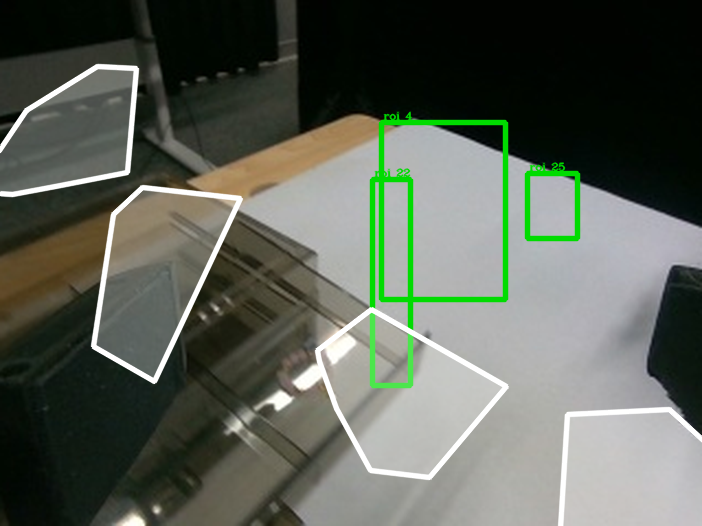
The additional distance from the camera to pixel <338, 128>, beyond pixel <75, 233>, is 37.2 centimeters.
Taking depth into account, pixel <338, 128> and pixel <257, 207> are 24.4 centimeters apart.
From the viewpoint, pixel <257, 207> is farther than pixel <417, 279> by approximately 6.6 centimeters.
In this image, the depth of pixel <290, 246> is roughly 25.4 centimeters.
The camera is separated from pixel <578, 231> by 46.6 centimeters.
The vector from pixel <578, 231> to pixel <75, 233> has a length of 42.9 centimeters.
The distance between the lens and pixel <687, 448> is 29.0 centimeters.
